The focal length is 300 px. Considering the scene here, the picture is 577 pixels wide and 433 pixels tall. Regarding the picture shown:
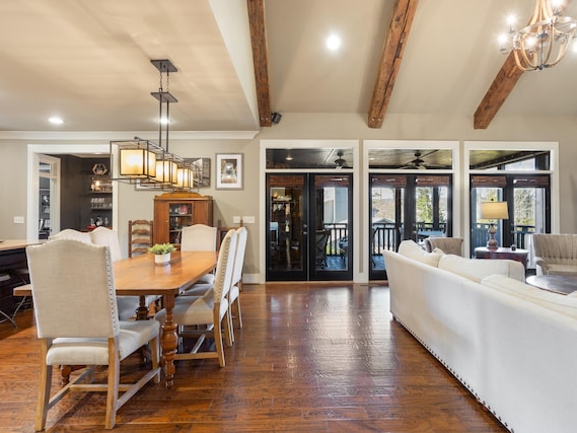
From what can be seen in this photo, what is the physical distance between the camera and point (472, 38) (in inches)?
159

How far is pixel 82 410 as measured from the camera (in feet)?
6.53

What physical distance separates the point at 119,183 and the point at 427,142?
18.3ft

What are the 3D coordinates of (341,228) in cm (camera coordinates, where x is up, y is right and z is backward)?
(-22, 97, -545)

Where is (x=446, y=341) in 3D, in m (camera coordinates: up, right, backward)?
(-0.95, 1.20, -2.23)

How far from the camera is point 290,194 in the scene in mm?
5473

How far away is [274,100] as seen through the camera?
506 cm

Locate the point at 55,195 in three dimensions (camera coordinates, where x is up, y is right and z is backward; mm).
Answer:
(480, -5232, -7047)

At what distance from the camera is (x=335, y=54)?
4239 millimetres

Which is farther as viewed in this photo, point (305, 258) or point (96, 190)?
point (96, 190)

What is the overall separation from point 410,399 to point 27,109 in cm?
564

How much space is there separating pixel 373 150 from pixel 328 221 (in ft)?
5.06

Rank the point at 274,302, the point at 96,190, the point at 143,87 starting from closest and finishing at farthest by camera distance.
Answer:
1. the point at 143,87
2. the point at 274,302
3. the point at 96,190

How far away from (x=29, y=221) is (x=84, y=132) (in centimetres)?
184

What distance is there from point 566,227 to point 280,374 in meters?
5.91

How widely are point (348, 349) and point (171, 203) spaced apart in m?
3.63

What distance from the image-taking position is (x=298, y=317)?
359 centimetres

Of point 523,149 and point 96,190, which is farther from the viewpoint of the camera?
point 96,190

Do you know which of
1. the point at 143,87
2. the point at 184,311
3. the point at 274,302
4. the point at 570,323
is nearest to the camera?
the point at 570,323

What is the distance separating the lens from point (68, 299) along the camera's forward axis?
1789mm

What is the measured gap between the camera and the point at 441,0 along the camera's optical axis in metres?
3.62

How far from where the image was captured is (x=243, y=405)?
1.99 meters

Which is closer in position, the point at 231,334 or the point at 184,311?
the point at 184,311
